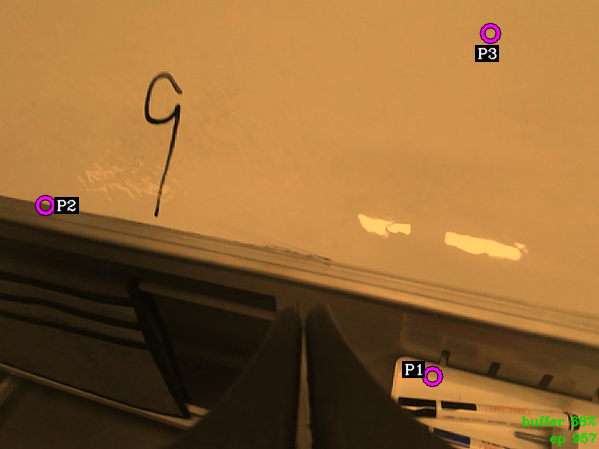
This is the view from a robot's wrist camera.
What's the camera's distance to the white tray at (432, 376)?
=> roughly 402 millimetres
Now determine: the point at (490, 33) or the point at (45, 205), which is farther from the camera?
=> the point at (45, 205)
